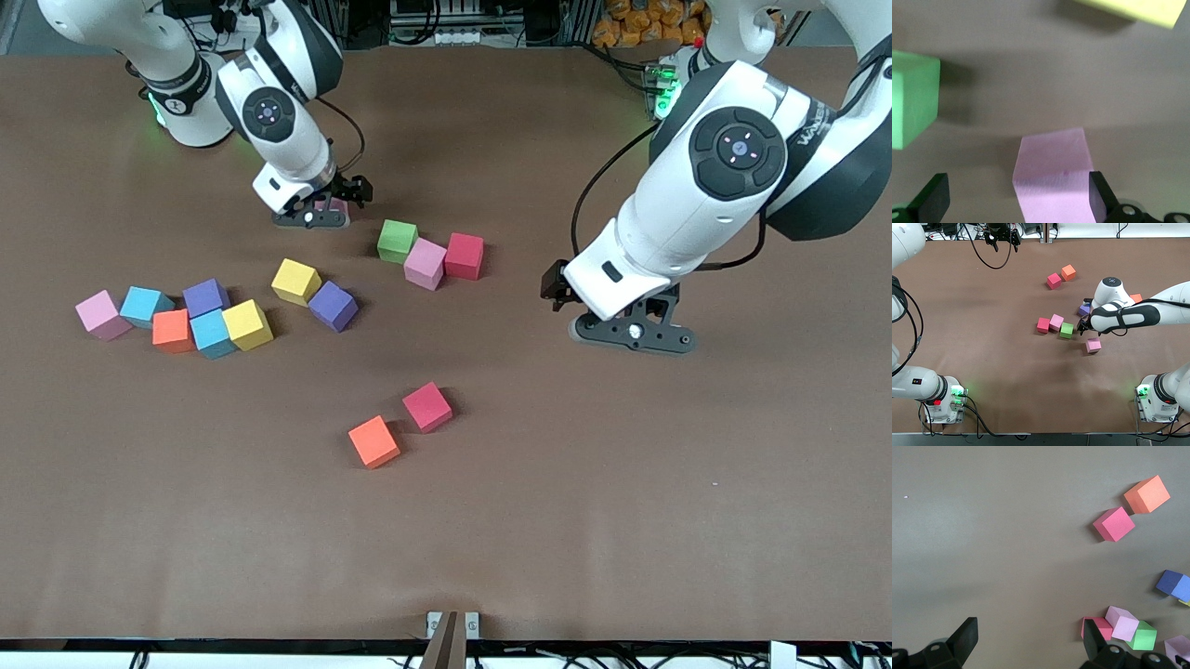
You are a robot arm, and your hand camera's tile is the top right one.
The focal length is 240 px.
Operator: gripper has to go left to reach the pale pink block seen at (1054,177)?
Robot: no
